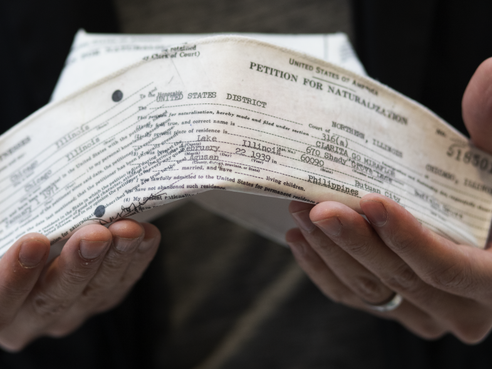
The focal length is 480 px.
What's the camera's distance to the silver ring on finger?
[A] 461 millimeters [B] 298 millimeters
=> B
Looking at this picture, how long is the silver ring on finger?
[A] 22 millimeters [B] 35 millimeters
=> A
